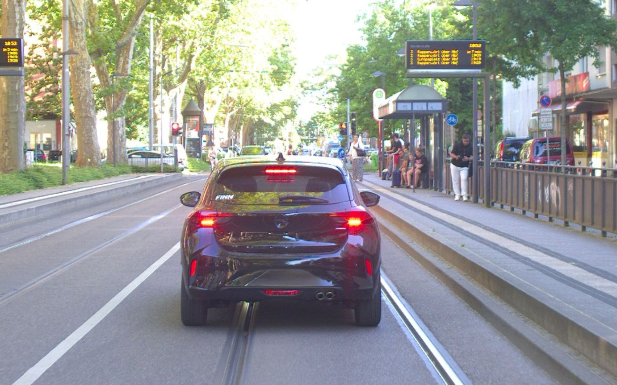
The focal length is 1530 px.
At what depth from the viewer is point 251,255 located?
1221 centimetres

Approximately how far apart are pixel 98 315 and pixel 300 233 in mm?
2478

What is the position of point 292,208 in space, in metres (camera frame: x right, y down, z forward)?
(-0.12, 0.13, 12.24)

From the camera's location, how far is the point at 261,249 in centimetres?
1217

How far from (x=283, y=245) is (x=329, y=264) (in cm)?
41

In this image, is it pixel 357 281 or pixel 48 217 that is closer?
pixel 357 281

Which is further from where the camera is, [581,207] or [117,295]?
[581,207]

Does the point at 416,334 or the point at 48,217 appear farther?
the point at 48,217

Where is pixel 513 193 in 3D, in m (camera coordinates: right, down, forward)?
(4.19, 0.02, 31.42)

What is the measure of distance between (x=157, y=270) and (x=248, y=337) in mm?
6291

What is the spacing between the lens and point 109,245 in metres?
23.5

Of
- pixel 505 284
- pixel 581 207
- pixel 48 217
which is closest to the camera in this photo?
pixel 505 284

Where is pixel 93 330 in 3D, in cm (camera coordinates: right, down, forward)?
(-176, 112, 1248)

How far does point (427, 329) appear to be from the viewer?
13040 millimetres

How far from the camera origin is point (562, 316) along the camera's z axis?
11.3 meters

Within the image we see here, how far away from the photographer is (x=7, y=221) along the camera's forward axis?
26944mm

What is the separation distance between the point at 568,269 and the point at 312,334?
3.58m

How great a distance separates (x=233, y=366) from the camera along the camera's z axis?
427 inches

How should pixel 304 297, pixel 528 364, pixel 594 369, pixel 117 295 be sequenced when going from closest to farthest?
1. pixel 594 369
2. pixel 528 364
3. pixel 304 297
4. pixel 117 295

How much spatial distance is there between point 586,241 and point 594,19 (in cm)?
3280

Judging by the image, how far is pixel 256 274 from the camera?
12.0 m

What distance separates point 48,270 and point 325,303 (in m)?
7.40

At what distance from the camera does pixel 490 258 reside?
16334 millimetres
